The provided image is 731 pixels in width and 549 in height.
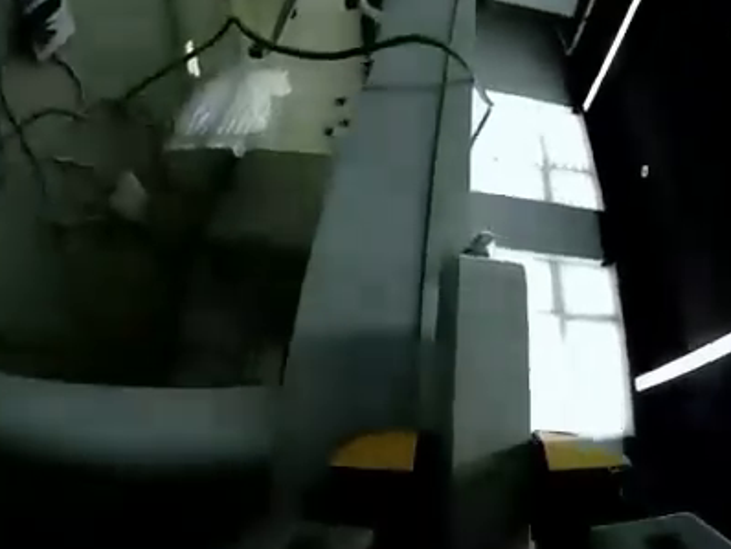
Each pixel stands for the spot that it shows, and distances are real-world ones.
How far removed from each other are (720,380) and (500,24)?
5.780 m

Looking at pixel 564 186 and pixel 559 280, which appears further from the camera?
pixel 564 186

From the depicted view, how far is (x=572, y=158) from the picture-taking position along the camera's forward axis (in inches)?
146.58

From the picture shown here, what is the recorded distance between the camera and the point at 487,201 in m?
3.438

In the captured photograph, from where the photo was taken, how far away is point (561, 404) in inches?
102.97

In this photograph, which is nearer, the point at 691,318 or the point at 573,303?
the point at 691,318

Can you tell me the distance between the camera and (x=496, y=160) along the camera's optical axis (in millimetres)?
3720

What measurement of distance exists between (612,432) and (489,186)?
2.561 meters

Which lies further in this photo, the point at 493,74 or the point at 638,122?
the point at 493,74

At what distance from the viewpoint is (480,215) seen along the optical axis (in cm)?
337.4

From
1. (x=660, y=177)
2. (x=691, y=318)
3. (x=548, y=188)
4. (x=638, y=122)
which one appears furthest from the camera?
(x=548, y=188)

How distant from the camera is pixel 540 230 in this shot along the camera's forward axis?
3267 millimetres

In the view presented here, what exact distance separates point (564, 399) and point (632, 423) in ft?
2.192

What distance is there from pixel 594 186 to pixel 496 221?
1.326 meters

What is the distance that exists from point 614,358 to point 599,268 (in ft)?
2.913

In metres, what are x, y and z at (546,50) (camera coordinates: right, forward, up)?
(2.522, 4.614, 3.399)

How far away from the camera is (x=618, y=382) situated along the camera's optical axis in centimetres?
261.1

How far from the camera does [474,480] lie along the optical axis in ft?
0.283

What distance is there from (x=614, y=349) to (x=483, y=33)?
15.703ft

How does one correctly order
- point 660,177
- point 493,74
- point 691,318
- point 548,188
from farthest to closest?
point 493,74
point 548,188
point 660,177
point 691,318

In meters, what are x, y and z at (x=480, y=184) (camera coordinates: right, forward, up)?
(1.105, 3.586, 0.885)

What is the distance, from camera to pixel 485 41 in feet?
15.411

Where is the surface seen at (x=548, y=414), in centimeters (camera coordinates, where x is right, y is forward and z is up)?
(134.4, 259.7, -110.9)
